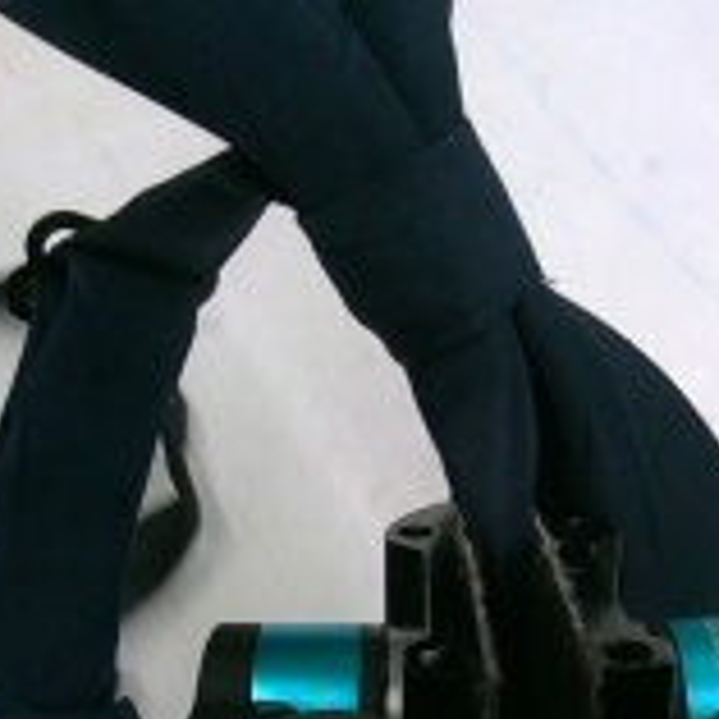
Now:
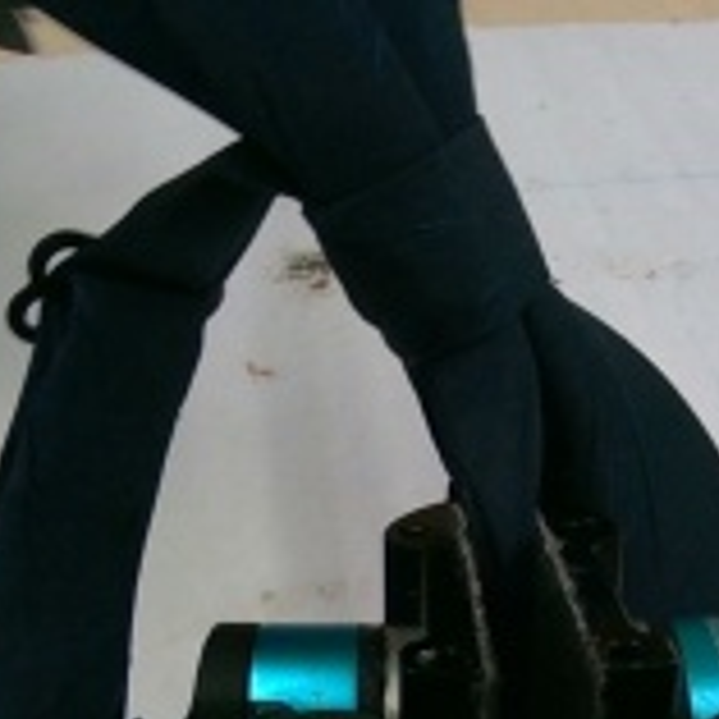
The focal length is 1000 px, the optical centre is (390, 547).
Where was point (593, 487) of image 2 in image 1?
moved
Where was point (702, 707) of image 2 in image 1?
on the gripper
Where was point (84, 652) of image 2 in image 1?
on the gripper
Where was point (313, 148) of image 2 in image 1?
moved
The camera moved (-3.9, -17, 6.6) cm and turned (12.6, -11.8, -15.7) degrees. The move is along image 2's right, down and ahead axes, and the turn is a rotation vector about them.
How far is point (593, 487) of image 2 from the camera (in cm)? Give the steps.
In image 1: it moved, so can't triangulate
Estimated depth: about 10.1 cm
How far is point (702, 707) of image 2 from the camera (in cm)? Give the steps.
In image 1: it moves with the camera, so can't triangulate
Estimated depth: about 8.2 cm
